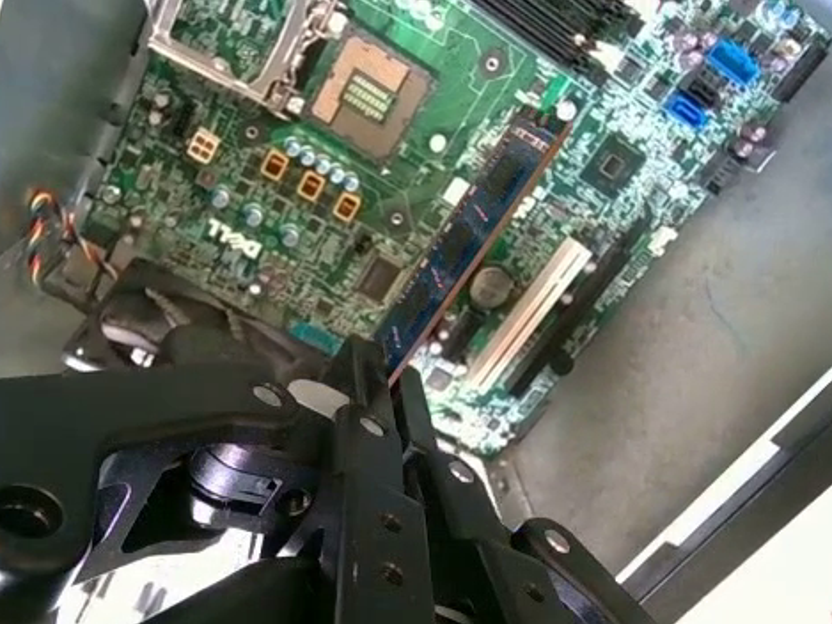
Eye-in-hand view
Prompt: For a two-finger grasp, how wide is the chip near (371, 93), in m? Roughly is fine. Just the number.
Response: 0.04

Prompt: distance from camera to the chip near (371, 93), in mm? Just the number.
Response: 298

